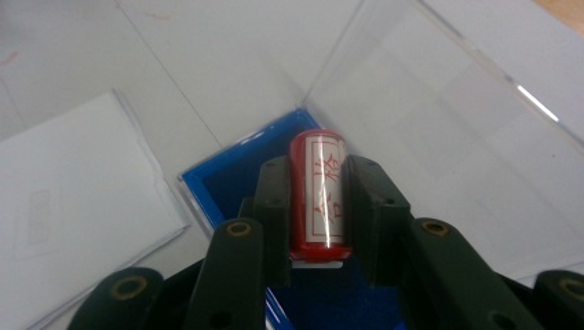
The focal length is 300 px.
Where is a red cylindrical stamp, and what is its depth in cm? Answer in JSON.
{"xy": [317, 147], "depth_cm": 9.6}
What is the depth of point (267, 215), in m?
0.077
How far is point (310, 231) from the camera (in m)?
0.089
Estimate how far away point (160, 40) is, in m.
0.217
